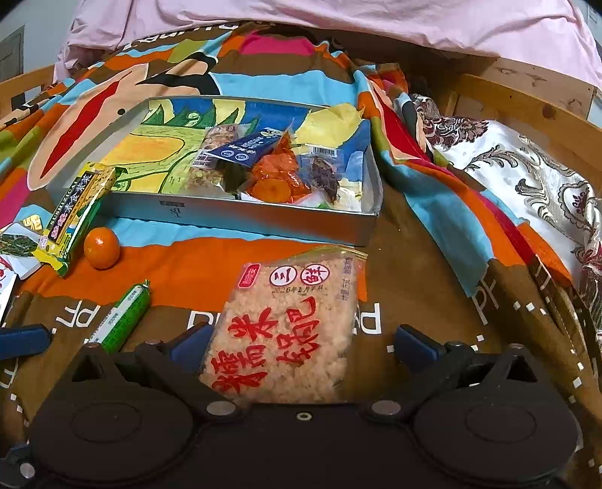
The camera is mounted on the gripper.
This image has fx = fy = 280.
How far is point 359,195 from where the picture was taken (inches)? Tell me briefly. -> The estimated depth of point 359,195 from the camera is 10.4 in.
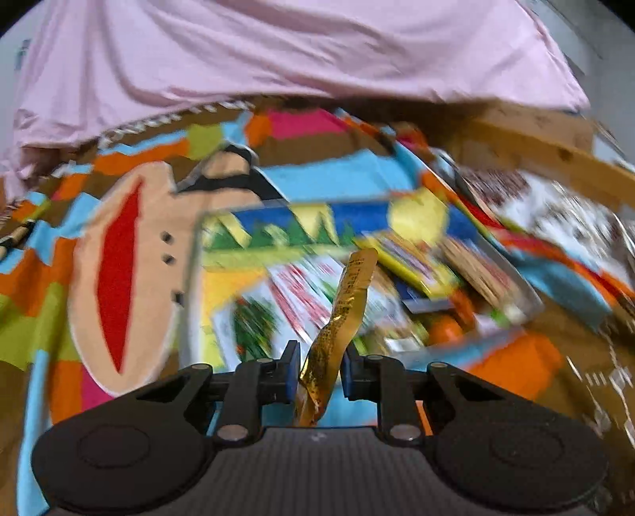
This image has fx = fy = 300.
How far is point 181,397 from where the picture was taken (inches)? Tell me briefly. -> The estimated depth of point 181,397 from the camera is 2.8 in.
